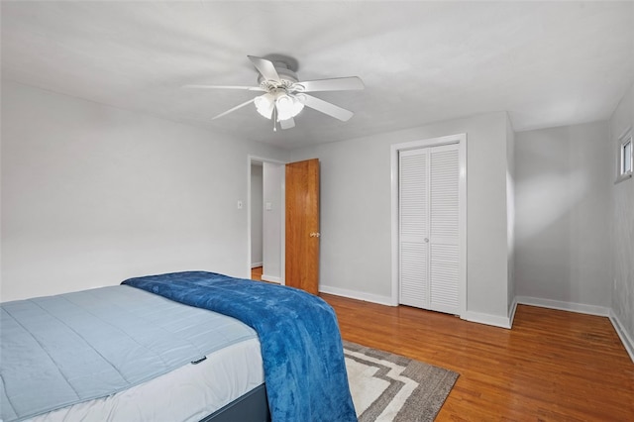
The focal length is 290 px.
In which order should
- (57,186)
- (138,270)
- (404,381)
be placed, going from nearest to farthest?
1. (404,381)
2. (57,186)
3. (138,270)

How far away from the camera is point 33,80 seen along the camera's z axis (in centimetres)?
257

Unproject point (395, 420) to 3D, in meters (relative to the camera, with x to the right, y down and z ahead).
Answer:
(0.48, 1.29, 1.80)

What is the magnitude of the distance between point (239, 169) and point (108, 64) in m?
2.18

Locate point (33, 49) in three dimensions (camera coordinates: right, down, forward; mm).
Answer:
(-2027, -1157, 2098)

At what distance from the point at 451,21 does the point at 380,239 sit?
2.93m

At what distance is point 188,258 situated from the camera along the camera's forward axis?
12.4 ft

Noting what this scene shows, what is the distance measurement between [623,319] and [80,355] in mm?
4462

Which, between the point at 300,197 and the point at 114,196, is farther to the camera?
the point at 300,197

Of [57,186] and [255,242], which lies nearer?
[57,186]

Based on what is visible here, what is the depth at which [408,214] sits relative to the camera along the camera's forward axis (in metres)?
4.10

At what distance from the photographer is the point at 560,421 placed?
1.81 meters

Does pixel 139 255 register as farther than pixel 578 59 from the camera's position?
Yes

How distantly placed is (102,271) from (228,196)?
1729mm

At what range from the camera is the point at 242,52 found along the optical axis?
210cm

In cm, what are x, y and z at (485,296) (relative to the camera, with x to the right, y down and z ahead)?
(198, 100, 344)

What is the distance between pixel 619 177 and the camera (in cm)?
318

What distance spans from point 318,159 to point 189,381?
13.2 feet

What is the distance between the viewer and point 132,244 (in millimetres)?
3295

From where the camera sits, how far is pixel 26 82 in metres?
2.61

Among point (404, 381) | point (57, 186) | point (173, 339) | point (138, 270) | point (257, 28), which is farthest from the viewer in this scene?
point (138, 270)

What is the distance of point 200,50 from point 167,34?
0.22m

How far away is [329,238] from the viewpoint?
4828 mm
